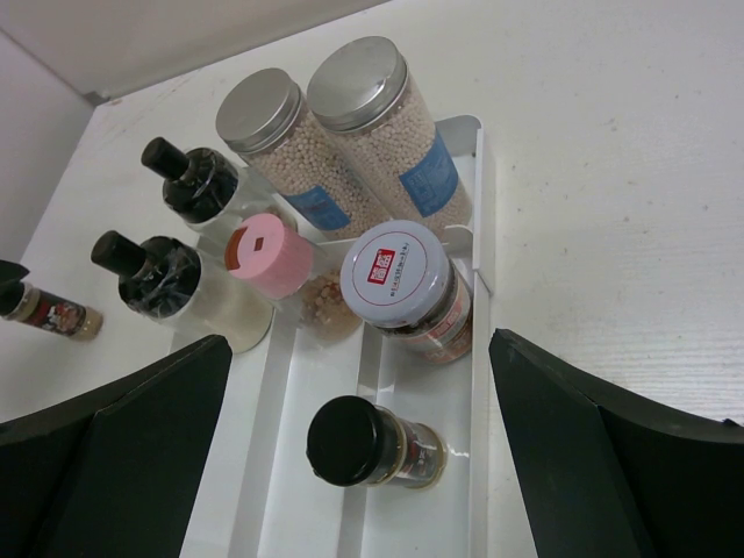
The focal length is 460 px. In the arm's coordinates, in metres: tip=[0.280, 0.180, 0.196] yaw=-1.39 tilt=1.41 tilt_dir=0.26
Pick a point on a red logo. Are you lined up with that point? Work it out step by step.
Red logo: at (384, 260)
Going straight down, the gripper lands at: (476, 428)
Offset right in the image ~ -0.023 m
Offset up in the image ~ 0.078 m
Image right, in the arm's axes = (cos(yaw), sin(yaw)) = (cos(-1.39), sin(-1.39)) = (0.180, -0.984)
Image up, in the arm's axes = (-sin(yaw), cos(yaw)) = (0.984, 0.180)
Move = offset right * image right + offset up * image up = -0.023 * (0.180, -0.984) + 0.078 * (0.984, 0.180) = (0.073, 0.037) m
New position = tip + move = (0.280, 0.180) + (0.073, 0.037) = (0.353, 0.217) m
Distance to move = sqrt(0.073**2 + 0.037**2) = 0.082 m
Lined up (within 0.02 m)? 0.082 >= 0.02, so no
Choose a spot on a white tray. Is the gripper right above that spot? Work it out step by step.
White tray: at (262, 505)
Going straight down, the gripper lands at: (476, 428)
Offset right in the image ~ -0.167 m
Offset up in the image ~ -0.034 m
Image right, in the arm's axes = (cos(yaw), sin(yaw)) = (cos(-1.39), sin(-1.39)) = (0.180, -0.984)
Image up, in the arm's axes = (-sin(yaw), cos(yaw)) = (0.984, 0.180)
Move = offset right * image right + offset up * image up = -0.167 * (0.180, -0.984) + (-0.034) * (0.984, 0.180) = (-0.064, 0.158) m
New position = tip + move = (0.280, 0.180) + (-0.064, 0.158) = (0.216, 0.338) m
Distance to move = sqrt((-0.064)**2 + 0.158**2) = 0.170 m
Lined up (within 0.02 m)? 0.170 >= 0.02, so no
